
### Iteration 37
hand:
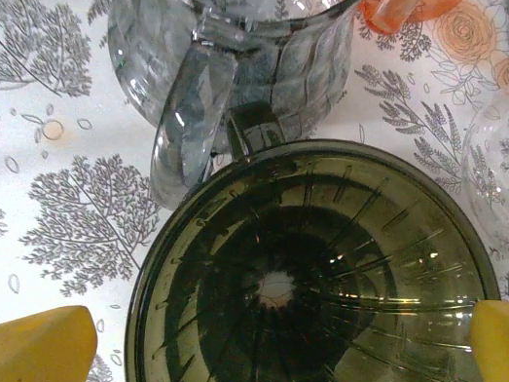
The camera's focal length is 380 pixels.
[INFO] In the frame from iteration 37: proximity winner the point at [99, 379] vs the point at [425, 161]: The point at [99, 379]

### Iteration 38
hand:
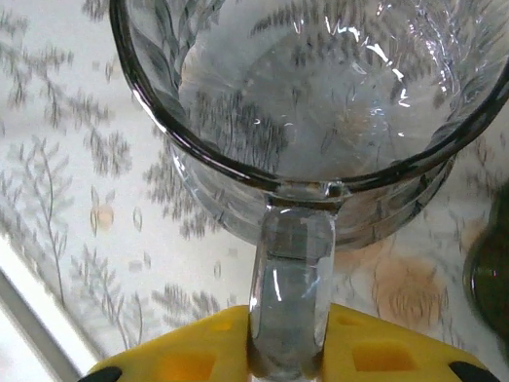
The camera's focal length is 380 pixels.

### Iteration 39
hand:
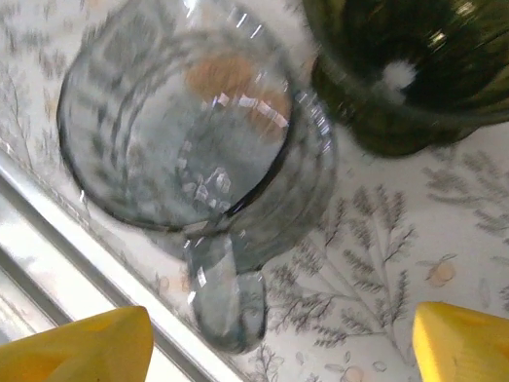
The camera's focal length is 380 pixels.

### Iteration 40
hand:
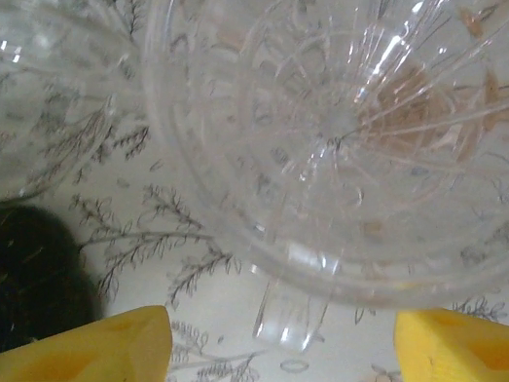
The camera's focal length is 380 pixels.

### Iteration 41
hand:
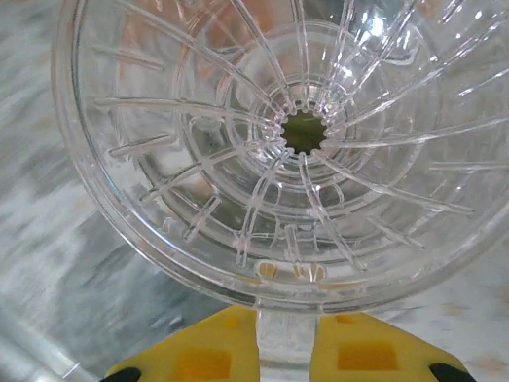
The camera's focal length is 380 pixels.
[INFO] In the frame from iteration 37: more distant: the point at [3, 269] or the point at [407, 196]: The point at [3, 269]
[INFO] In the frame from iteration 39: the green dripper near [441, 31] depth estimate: 7 inches
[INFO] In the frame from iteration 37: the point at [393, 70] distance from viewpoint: 8 inches
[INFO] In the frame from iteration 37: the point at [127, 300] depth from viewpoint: 7 inches
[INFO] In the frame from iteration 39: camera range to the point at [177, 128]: 9 inches
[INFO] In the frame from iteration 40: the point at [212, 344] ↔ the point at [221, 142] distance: 3 inches
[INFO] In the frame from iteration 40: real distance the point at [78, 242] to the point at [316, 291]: 4 inches
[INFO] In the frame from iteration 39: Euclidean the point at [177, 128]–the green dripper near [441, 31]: 6 inches
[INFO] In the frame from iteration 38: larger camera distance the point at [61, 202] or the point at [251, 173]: The point at [61, 202]
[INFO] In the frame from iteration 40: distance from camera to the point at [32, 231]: 7 inches
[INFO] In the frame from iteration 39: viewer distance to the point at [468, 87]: 6 inches
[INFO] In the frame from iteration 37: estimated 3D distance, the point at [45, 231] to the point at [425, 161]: 7 inches
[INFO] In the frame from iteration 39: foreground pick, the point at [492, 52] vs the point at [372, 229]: The point at [492, 52]
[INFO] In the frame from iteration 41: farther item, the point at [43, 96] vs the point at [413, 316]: The point at [43, 96]
